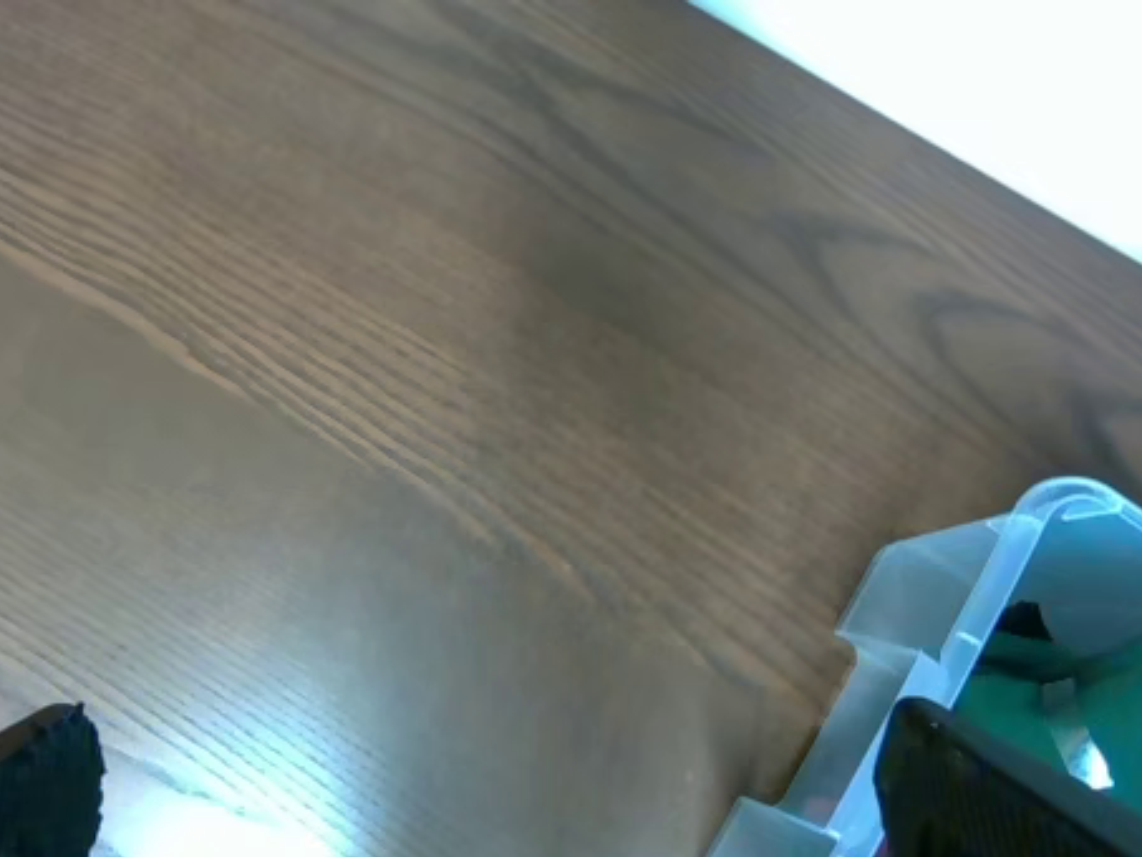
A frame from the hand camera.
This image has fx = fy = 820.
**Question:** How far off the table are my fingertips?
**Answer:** About 13.9 inches

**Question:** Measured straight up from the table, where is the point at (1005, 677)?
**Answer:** About 0.9 inches

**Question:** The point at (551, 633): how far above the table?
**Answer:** About 0.0 inches

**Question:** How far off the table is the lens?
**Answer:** About 17.8 inches

